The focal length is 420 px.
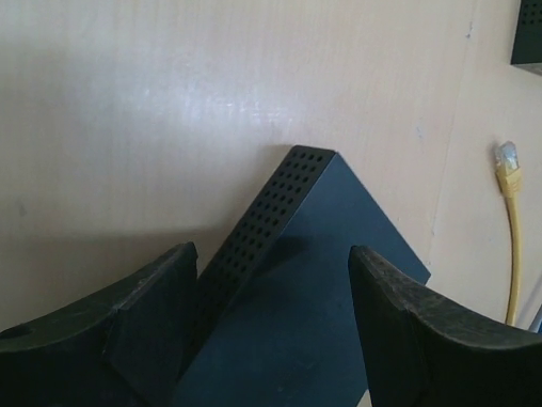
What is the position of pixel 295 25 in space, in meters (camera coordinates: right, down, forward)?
(0.010, -0.070, 0.163)

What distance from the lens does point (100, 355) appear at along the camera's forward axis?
2.94 inches

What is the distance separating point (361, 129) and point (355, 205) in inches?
1.86

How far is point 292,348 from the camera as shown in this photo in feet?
0.53

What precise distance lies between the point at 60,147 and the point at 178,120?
3.8 cm

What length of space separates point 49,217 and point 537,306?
414 mm

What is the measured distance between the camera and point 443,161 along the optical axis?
0.24m

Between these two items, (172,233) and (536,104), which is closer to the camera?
(172,233)

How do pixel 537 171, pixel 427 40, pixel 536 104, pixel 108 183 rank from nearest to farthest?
1. pixel 108 183
2. pixel 427 40
3. pixel 536 104
4. pixel 537 171

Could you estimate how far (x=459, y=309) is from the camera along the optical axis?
8.6 centimetres

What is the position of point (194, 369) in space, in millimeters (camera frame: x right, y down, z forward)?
(-25, 54, 137)

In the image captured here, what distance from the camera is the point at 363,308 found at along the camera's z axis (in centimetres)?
11.9

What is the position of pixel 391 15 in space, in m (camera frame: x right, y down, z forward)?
(0.056, -0.088, 0.193)

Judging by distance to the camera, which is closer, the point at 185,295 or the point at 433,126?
the point at 185,295

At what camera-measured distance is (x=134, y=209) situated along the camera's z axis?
14.1 cm

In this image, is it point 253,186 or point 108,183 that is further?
point 253,186

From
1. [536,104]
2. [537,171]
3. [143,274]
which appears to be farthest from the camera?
[537,171]

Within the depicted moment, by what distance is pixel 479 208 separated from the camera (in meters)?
0.28

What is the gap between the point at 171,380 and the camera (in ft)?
0.38

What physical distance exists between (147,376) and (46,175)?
0.218ft

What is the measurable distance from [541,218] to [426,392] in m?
0.35

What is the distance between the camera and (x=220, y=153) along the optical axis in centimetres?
15.6

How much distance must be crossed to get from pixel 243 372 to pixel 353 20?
0.493ft
